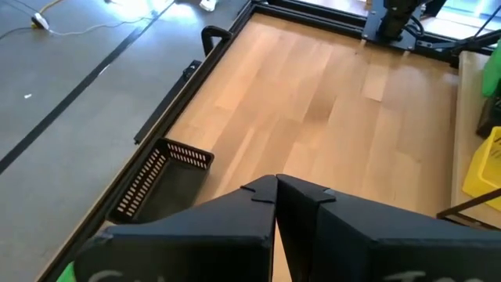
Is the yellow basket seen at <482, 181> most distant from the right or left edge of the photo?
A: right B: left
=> B
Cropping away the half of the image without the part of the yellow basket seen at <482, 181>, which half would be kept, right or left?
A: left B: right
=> B
